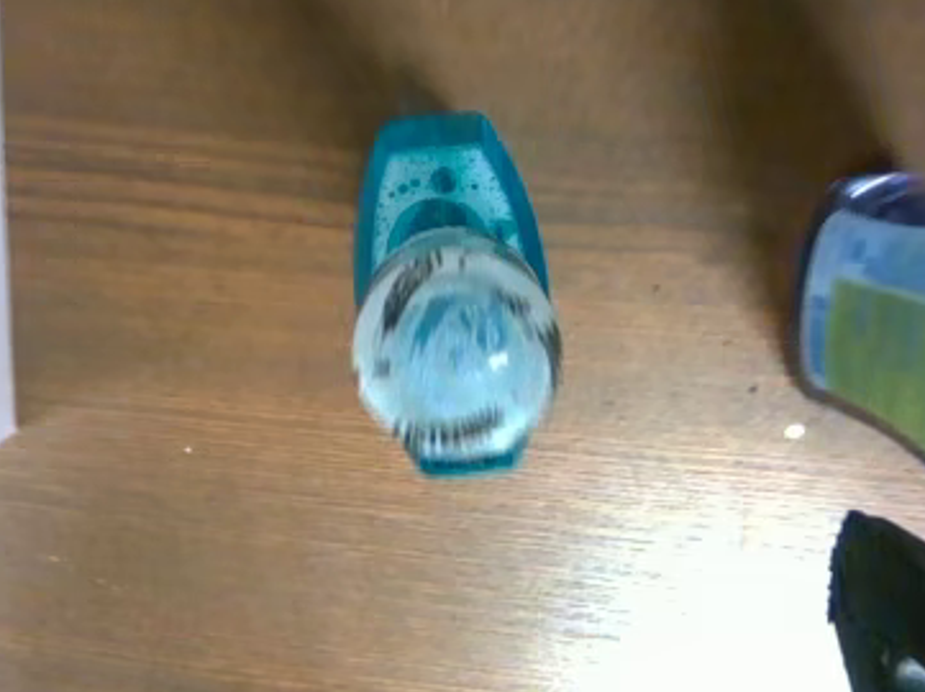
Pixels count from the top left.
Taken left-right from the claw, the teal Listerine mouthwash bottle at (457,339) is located 1.3cm right.
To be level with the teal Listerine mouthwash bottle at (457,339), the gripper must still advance 3.3cm.
